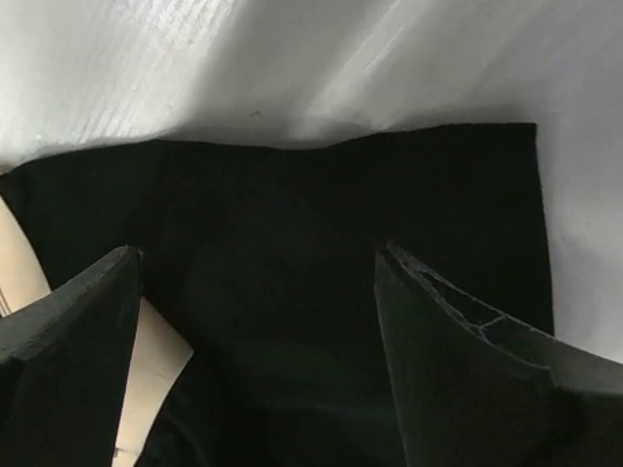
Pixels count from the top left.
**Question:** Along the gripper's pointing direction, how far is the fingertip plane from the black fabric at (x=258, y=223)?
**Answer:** 0.026 metres

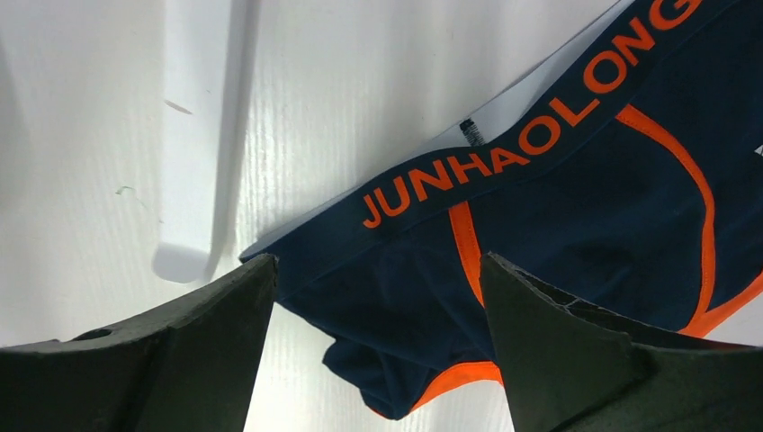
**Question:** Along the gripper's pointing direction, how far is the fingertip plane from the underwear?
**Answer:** 0.056 metres

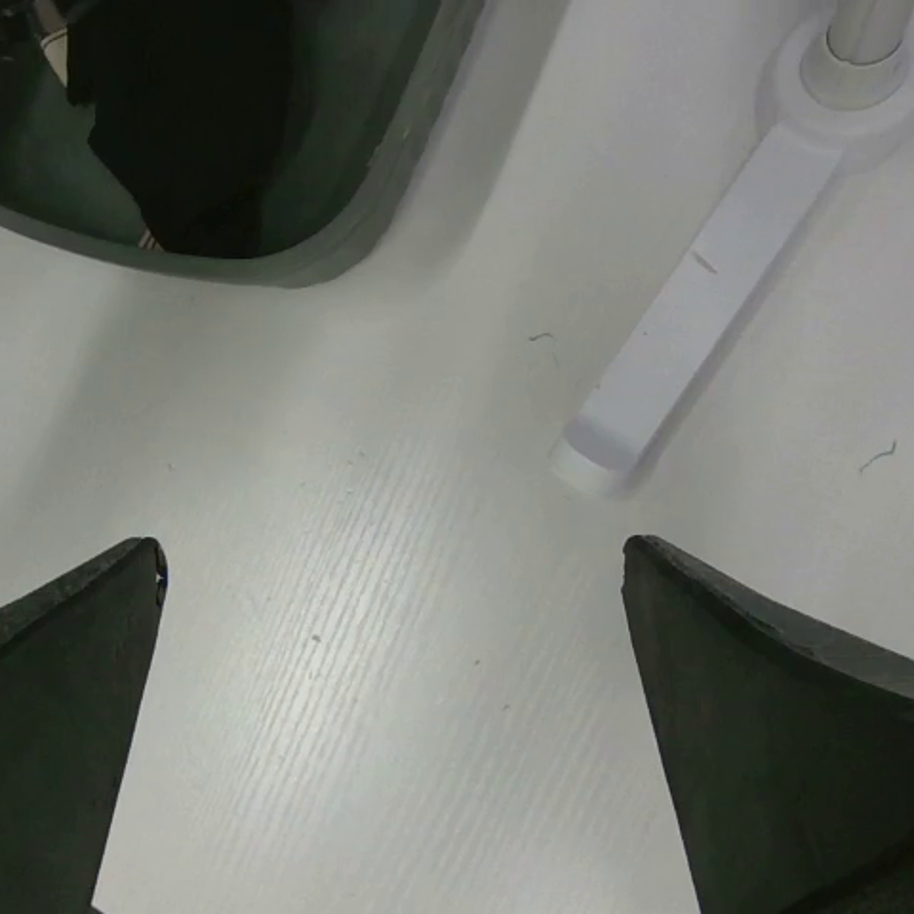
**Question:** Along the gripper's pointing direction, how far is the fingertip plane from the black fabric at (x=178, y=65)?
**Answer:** 0.299 metres

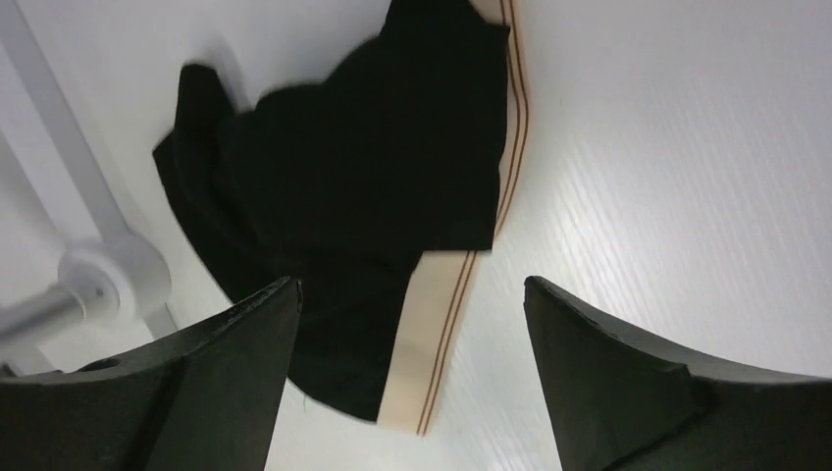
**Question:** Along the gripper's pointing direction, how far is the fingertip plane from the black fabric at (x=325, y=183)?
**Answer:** 0.057 metres

